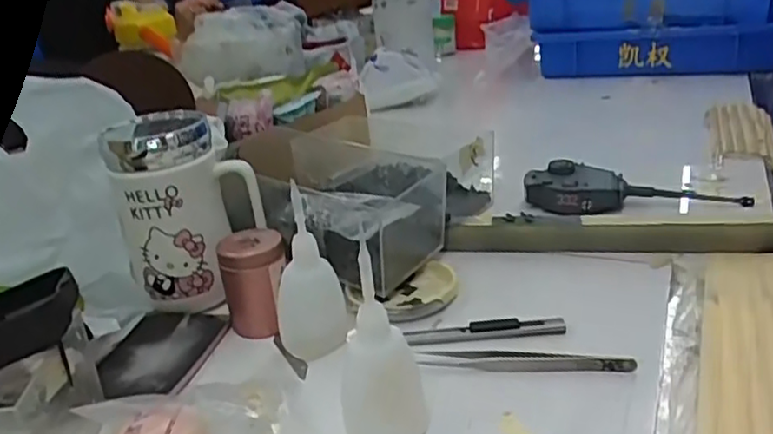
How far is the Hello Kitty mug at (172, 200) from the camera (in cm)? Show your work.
Endpoints: (162, 111), (213, 307)
Real size ≈ 15.0 cm
Apparent size = √((213 - 162)² + (307 - 111)²) = 203 px
Focal length ≈ 670 px
Distance = focal length · real size / apparent size = 670 · 15.0 / 203 = 49.5 cm
